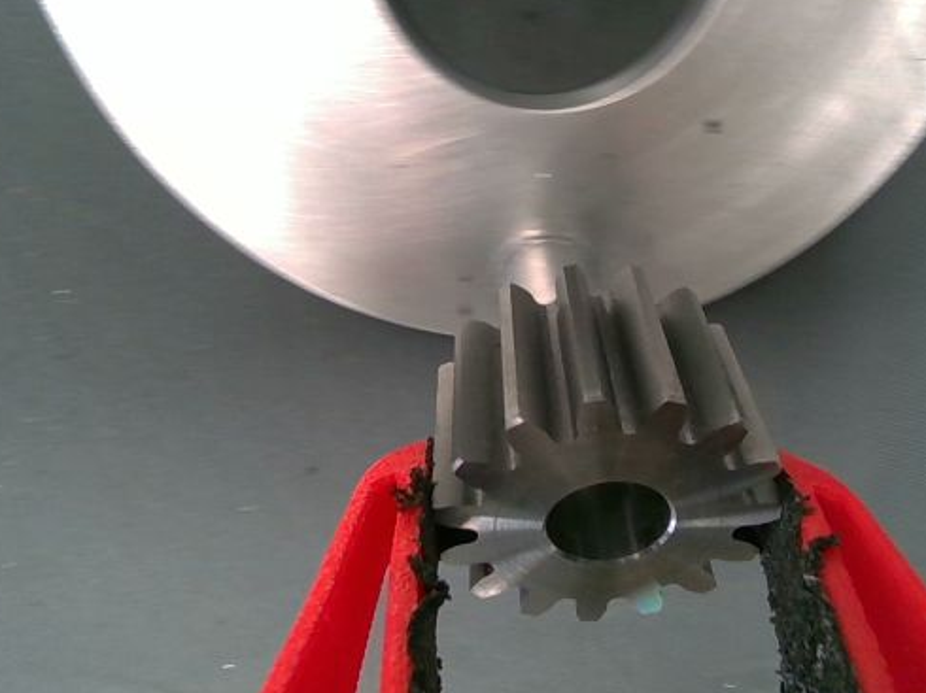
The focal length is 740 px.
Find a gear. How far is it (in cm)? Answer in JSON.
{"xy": [605, 454], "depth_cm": 8.0}
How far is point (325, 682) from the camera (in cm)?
6.7
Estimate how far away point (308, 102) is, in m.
0.11
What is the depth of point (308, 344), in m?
0.14
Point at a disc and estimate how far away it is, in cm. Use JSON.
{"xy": [233, 14], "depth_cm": 10.1}
